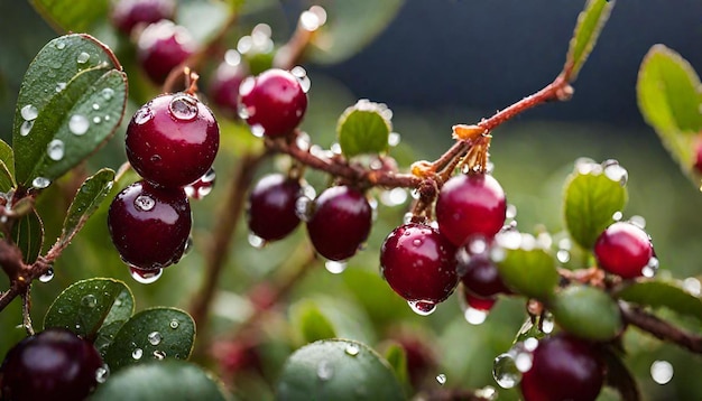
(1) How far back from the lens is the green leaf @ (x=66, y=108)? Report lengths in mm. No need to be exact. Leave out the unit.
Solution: 129
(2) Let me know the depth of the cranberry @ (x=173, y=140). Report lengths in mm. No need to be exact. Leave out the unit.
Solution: 132
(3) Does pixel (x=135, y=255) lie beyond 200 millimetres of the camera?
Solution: no
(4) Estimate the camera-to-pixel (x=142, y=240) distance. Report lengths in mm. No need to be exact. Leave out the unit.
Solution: 134
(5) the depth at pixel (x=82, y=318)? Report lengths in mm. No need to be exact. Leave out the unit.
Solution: 133
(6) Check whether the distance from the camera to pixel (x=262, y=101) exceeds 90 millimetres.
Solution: yes
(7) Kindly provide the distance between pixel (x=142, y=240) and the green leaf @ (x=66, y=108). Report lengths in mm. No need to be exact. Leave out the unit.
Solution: 17
